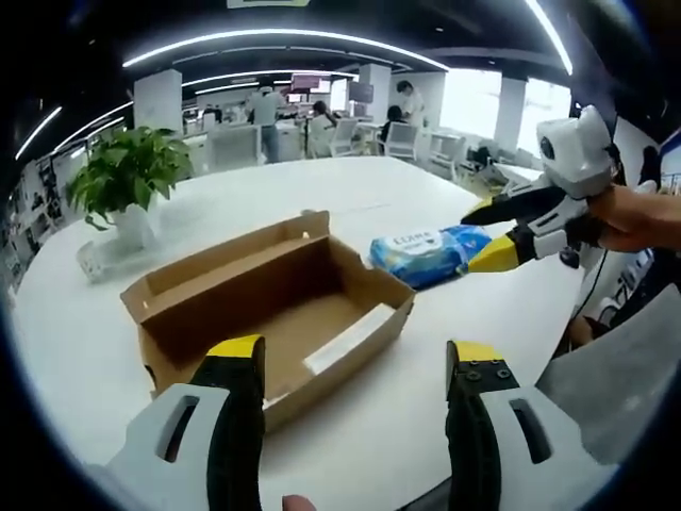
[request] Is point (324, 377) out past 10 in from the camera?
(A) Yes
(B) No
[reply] (B) No
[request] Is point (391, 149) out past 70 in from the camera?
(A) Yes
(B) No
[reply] (A) Yes
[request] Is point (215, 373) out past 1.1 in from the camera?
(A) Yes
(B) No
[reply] (A) Yes
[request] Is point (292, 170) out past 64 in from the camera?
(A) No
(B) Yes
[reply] (A) No
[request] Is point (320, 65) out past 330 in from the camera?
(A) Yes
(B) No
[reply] (B) No
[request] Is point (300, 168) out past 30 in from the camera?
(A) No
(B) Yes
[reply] (B) Yes
